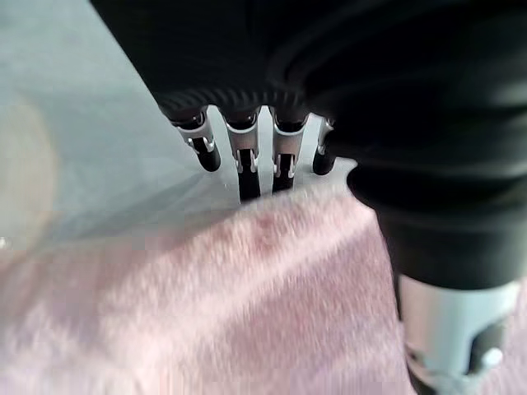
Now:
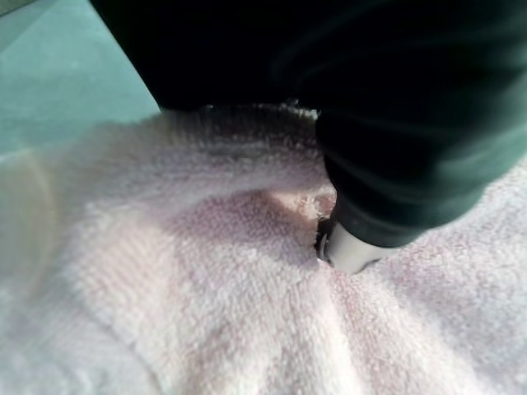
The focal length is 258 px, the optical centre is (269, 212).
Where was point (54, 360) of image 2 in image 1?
out of view
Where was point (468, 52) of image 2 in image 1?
on the gripper
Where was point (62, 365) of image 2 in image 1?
out of view
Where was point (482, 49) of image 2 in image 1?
on the gripper
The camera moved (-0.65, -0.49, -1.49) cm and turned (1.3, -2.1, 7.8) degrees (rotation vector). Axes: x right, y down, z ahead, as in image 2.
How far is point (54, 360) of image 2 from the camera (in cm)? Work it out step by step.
In image 1: out of view, so can't triangulate
Depth ~ 11.9 cm
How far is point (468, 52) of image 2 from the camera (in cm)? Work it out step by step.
In image 1: it moves with the camera, so can't triangulate
Depth ~ 3.8 cm
